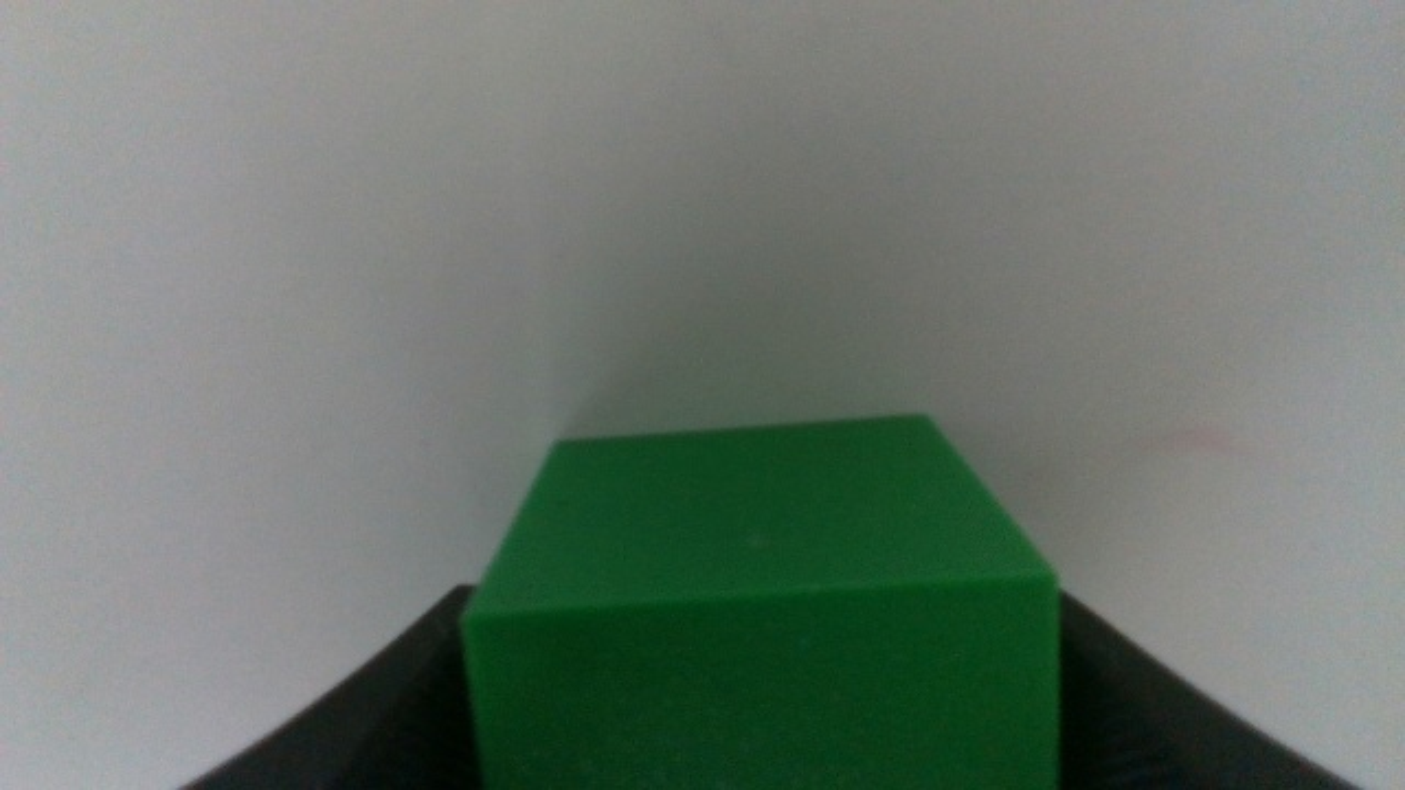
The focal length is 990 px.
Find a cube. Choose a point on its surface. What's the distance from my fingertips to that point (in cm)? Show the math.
Where the fingertips would meet: at (749, 667), depth ≈ 11.9 cm
Cube: at (762, 613), depth ≈ 8.9 cm
Ahead = object depth - fingertip depth = 8.9 - 11.9 = -3.0 cm
Right of the fingertips ≈ -0.1 cm
Down from the fingertips ≈ -1.3 cm
Distance = √(ahead² + right² + down²) = √((-3.0)² + (-0.1)² + (-1.3)²) = 3.3 cm
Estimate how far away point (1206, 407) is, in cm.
13.0
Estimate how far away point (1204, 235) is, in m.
0.126
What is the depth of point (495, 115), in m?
0.125
